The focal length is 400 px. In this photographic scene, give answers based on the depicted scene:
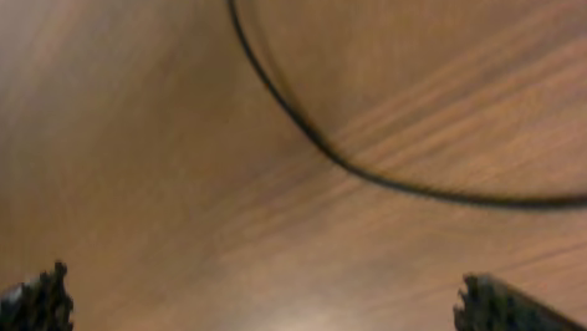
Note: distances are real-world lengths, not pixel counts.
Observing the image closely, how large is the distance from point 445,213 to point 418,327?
71 mm

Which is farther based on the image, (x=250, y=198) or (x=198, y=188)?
(x=198, y=188)

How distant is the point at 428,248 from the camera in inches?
9.07

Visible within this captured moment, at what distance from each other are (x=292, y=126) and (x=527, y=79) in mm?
131

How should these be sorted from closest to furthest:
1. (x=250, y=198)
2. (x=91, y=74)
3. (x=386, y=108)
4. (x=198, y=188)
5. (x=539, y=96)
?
(x=539, y=96) → (x=386, y=108) → (x=250, y=198) → (x=198, y=188) → (x=91, y=74)

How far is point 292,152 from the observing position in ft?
0.875

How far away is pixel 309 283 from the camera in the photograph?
0.277 meters

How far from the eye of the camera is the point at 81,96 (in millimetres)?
388

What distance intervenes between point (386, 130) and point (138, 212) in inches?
9.63

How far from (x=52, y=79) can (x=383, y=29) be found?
36.3 cm

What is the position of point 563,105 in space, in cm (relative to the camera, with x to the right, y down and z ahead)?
(12.1, -2.7, 18.7)

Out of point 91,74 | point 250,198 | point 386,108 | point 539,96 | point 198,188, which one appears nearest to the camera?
point 539,96

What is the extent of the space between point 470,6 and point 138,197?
0.984 ft

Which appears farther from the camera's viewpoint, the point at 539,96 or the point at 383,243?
the point at 383,243

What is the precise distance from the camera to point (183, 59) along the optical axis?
30.6 cm

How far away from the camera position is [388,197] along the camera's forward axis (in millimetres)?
238

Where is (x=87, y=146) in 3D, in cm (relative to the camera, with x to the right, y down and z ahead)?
(-21.0, -2.0, 39.6)

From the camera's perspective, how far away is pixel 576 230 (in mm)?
194

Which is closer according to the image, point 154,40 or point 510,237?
point 510,237

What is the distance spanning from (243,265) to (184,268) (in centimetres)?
6.6

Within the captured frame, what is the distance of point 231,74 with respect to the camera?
0.283 metres

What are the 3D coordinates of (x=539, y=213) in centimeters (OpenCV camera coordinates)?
(11.6, 2.2, 20.0)

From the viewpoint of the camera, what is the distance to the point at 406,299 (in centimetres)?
24.2
